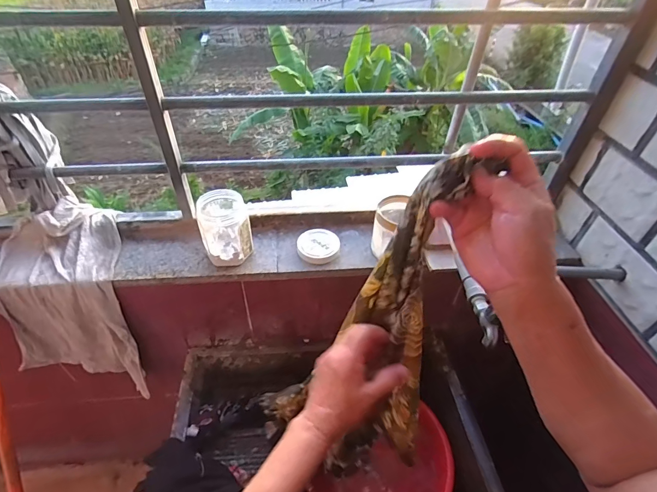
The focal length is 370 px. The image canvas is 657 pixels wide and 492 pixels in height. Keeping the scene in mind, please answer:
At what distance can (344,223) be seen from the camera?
0.814 metres

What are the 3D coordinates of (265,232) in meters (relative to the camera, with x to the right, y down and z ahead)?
(-0.136, -0.028, 0.795)

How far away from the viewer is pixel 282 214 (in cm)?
79.9

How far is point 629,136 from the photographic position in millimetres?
736

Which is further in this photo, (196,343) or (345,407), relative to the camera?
(196,343)

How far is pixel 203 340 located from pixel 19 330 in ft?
1.171

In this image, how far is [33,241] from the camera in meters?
0.724

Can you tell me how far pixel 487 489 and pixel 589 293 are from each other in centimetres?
42.1

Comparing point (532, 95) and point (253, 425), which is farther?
point (253, 425)

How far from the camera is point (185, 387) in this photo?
766mm

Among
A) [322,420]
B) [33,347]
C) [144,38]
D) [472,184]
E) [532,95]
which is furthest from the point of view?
[33,347]

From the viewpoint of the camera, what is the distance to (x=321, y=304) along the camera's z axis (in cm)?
80.4

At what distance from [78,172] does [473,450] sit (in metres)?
0.917

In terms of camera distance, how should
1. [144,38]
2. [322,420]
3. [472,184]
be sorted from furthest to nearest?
[144,38]
[322,420]
[472,184]

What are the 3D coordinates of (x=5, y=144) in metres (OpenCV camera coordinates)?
(-0.567, -0.178, 0.635)

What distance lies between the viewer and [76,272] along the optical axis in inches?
26.77

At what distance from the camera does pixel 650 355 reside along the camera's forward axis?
0.628m

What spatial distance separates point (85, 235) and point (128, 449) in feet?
2.720

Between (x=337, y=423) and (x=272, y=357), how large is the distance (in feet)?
1.688

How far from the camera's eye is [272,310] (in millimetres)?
813

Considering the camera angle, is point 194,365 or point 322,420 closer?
point 322,420

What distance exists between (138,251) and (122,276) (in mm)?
69

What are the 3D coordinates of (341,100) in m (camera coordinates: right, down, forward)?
(0.021, -0.255, 0.649)
